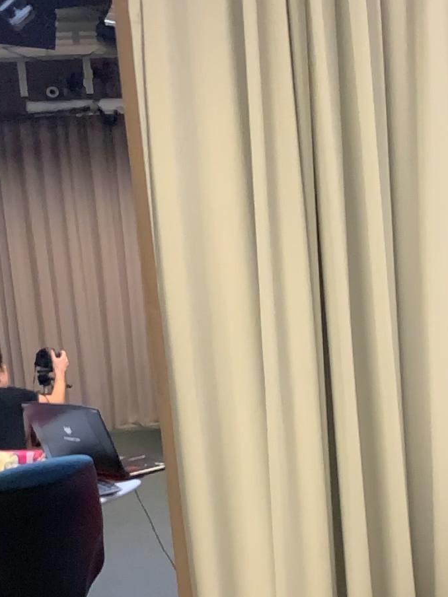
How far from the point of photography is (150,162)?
2.02 metres

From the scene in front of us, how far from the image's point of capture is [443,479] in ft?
6.92

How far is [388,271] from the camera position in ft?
6.86

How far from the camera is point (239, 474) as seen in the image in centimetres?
208

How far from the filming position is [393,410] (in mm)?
2103

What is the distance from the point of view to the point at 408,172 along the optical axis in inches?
82.1

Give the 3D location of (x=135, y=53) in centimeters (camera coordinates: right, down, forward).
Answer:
(-16, -45, 202)

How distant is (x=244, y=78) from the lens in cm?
203

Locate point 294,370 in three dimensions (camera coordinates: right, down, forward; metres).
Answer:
(0.14, 0.14, 2.05)

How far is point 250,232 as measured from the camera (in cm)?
204

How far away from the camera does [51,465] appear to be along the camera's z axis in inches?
99.1

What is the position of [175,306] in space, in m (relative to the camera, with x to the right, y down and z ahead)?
(-0.09, 0.02, 2.05)
